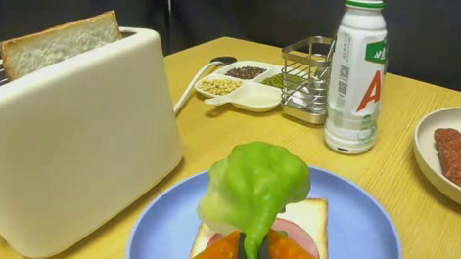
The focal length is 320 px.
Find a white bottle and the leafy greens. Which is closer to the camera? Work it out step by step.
White bottle: at (356, 76), depth ≈ 30.9 cm
Leafy greens: at (254, 187), depth ≈ 14.6 cm
Comparison: 14.6 < 30.9
Closer: leafy greens
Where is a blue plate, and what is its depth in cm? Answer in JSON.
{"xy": [369, 241], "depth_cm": 22.0}
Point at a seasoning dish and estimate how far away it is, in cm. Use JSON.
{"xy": [238, 88], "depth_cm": 47.9}
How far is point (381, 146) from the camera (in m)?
0.369
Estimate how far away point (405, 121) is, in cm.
41.6
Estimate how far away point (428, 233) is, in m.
0.235
